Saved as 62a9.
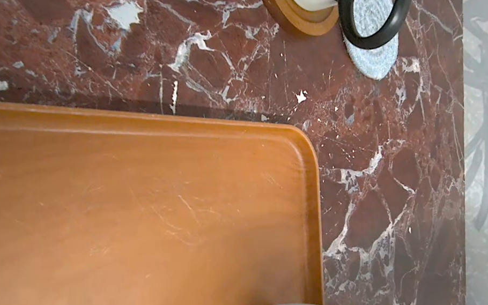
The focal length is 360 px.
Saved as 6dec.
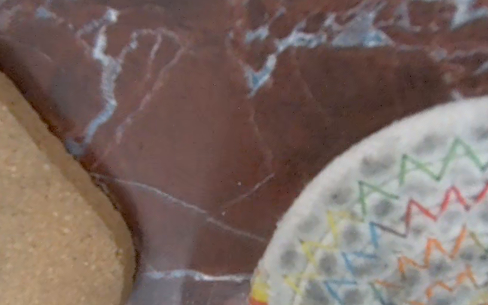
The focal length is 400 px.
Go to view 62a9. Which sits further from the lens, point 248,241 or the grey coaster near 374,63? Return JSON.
{"result": "grey coaster near 374,63"}
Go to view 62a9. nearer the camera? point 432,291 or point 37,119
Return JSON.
{"result": "point 37,119"}
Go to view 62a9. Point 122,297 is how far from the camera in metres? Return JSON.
{"result_m": 0.202}
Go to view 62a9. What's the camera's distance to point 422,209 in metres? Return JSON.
{"result_m": 0.470}
